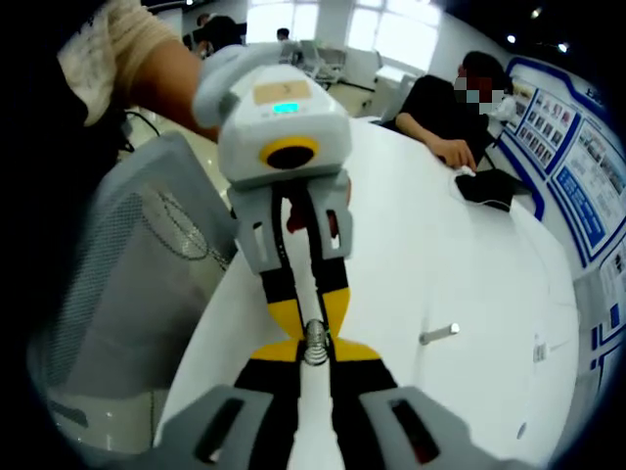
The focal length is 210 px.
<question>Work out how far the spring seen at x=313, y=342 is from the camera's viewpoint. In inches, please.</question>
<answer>5 in.</answer>
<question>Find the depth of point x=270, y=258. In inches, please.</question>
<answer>5 in.</answer>
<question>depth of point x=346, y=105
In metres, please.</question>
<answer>2.56 m.</answer>
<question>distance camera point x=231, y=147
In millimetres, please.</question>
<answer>76 mm.</answer>
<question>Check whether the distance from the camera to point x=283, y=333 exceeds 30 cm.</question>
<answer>No.</answer>
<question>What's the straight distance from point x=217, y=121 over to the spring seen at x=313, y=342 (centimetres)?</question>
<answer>14 cm.</answer>
